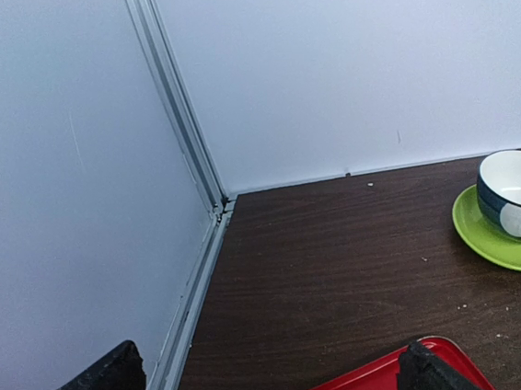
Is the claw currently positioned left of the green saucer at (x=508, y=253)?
Yes.

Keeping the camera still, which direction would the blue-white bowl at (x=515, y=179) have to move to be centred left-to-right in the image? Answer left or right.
Left.

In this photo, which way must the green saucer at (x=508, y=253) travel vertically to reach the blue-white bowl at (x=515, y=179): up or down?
Up.

